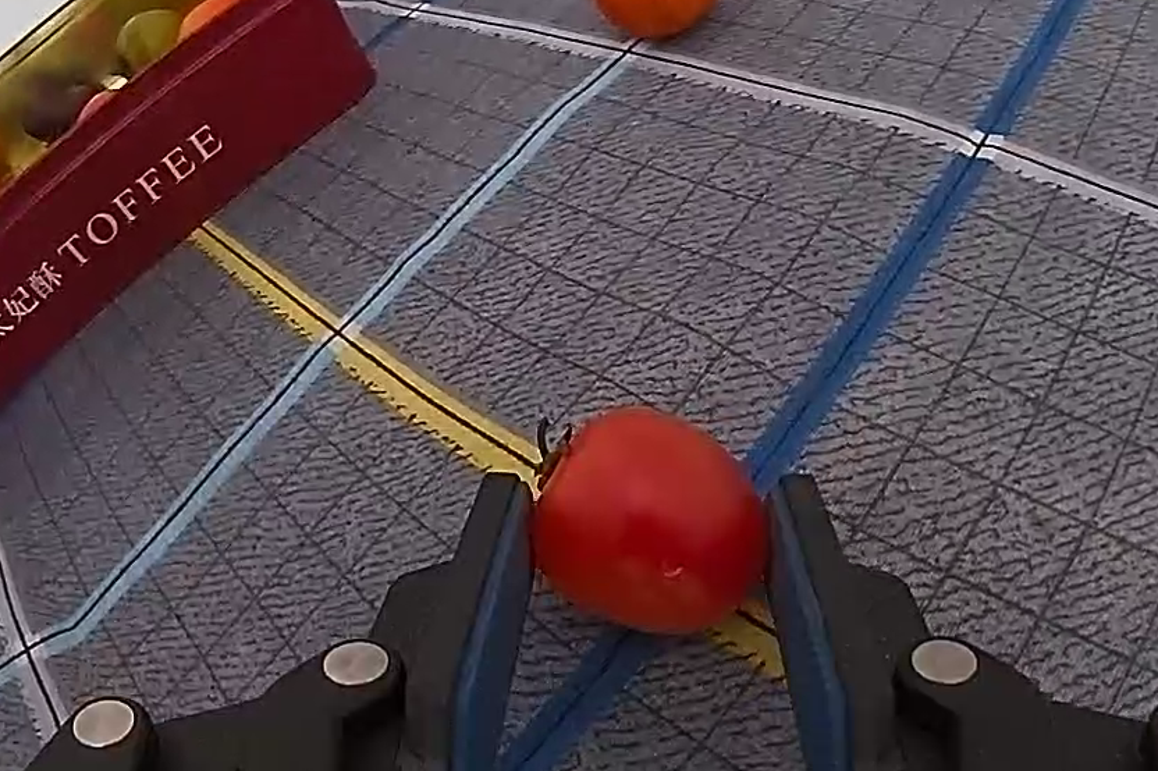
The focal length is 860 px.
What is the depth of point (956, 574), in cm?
11.8
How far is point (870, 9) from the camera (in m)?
0.22
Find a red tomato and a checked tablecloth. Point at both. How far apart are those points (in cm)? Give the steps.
Red tomato: pixel (652, 521), depth ≈ 10.7 cm
Checked tablecloth: pixel (1073, 451), depth ≈ 12.4 cm
Gap across the image ≈ 6.8 cm
Depth gap = 12.4 - 10.7 = 1.7 cm
Straight-line distance = √(gap across the image² + depth gap²) = √(6.8² + 1.7²) = 7.0 cm
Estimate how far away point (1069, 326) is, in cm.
13.9
